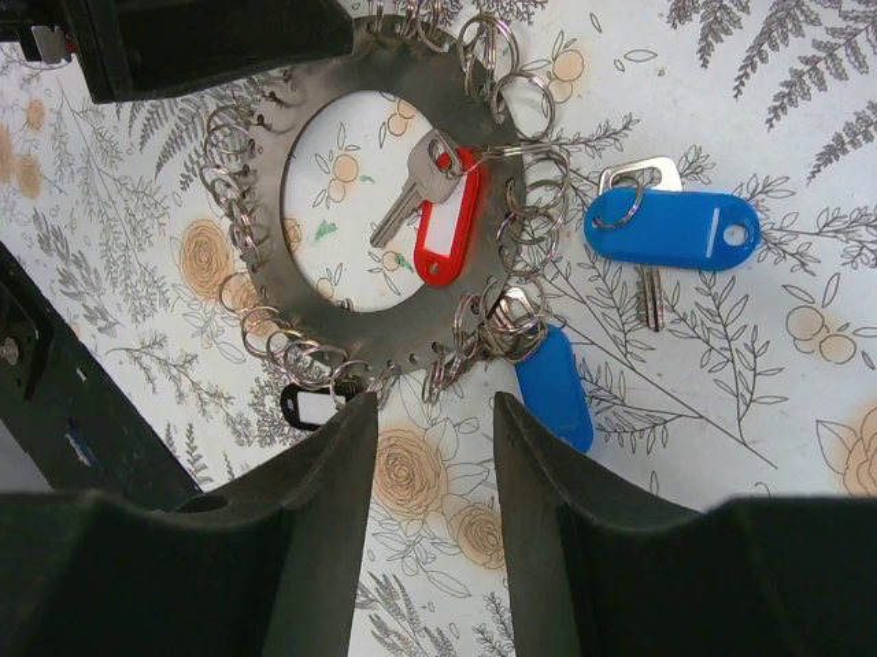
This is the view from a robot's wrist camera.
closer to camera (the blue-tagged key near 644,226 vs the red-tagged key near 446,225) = blue-tagged key
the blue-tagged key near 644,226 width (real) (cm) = 2.2
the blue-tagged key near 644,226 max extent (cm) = 4.9
